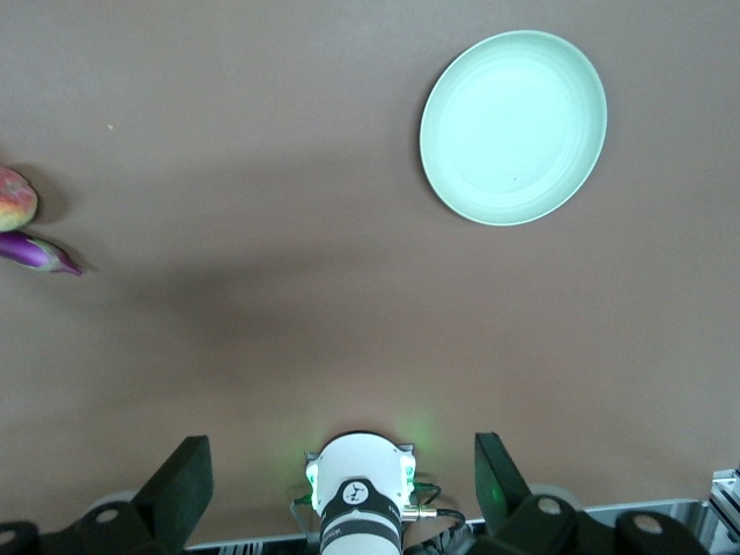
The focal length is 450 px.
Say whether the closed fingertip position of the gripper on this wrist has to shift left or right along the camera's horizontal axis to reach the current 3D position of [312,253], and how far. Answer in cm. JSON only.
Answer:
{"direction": "left", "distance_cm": 7.1}

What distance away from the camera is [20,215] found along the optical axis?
545 millimetres

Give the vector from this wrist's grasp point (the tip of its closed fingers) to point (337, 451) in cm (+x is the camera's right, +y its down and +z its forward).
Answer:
(-4.7, 22.0, 56.1)

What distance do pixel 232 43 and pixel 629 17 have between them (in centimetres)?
44.9

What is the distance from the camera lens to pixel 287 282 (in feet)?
2.07

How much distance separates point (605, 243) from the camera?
24.04 inches

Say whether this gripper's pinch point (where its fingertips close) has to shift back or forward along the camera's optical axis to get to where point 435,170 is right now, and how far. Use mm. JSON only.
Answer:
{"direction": "forward", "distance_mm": 389}

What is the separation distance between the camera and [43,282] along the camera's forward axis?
2.050ft

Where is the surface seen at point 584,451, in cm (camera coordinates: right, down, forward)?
(36.6, 29.8, 76.8)

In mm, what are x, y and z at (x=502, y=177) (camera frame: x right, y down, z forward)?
(164, -129, 566)

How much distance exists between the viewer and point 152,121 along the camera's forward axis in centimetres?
53.9

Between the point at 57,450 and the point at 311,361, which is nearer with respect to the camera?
the point at 311,361

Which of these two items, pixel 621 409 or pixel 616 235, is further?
pixel 621 409

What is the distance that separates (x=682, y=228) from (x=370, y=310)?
44.2cm

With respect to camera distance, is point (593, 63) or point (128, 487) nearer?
point (593, 63)

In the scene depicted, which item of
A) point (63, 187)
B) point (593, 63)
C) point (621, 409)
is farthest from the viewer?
point (621, 409)

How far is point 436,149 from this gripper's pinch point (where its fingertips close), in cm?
44.9

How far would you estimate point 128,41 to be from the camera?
50.3cm

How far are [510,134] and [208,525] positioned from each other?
847mm

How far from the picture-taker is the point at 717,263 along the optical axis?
0.62 meters

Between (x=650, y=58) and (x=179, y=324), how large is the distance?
0.70 metres

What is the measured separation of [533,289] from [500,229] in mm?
107

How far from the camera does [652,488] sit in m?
0.81

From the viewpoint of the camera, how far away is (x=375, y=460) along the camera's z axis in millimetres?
703

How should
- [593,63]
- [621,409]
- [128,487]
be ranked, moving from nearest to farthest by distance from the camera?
[593,63]
[621,409]
[128,487]

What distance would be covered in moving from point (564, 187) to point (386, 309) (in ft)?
0.94

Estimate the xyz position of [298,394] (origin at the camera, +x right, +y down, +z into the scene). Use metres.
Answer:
(-0.117, 0.183, 0.710)
